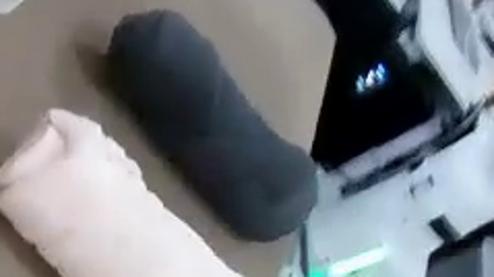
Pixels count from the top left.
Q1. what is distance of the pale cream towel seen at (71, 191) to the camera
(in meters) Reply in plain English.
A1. The z-distance from the camera to the pale cream towel seen at (71, 191) is 0.409 metres.

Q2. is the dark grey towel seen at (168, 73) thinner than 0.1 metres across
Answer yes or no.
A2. Yes

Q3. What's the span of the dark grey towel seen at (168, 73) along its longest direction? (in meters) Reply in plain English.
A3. The longest side of the dark grey towel seen at (168, 73) is approximately 0.213 metres.

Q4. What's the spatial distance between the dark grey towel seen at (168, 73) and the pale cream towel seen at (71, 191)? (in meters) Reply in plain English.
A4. From the dark grey towel seen at (168, 73) to the pale cream towel seen at (71, 191) it is 0.173 metres.

